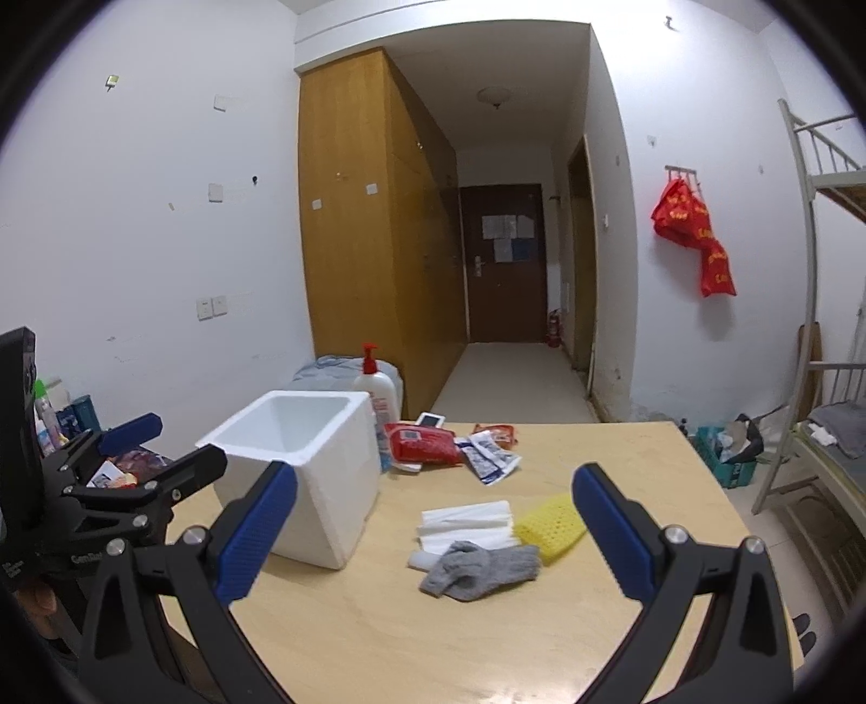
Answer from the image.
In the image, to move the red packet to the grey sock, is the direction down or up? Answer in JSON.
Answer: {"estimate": "down"}
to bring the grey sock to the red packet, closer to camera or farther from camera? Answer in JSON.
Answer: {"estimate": "farther"}
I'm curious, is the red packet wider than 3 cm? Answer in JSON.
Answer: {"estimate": true}
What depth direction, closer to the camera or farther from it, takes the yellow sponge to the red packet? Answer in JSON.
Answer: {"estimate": "farther"}
